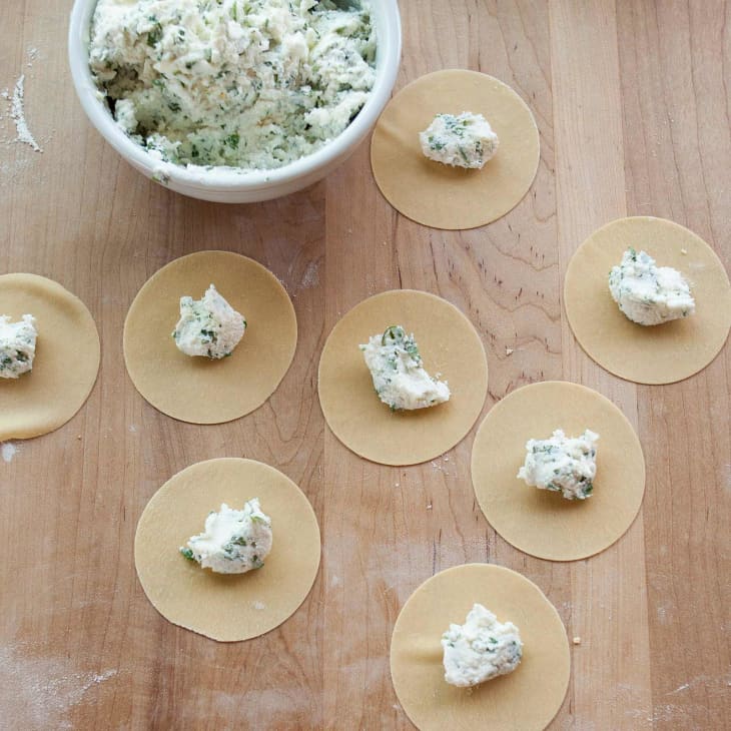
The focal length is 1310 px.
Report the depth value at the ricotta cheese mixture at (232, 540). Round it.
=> approximately 0.55 m
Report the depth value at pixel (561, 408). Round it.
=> approximately 0.57 m
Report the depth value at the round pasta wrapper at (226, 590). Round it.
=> approximately 0.56 m
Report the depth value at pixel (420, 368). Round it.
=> approximately 0.57 m
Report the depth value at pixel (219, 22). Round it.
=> approximately 0.50 m
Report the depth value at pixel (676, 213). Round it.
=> approximately 0.59 m
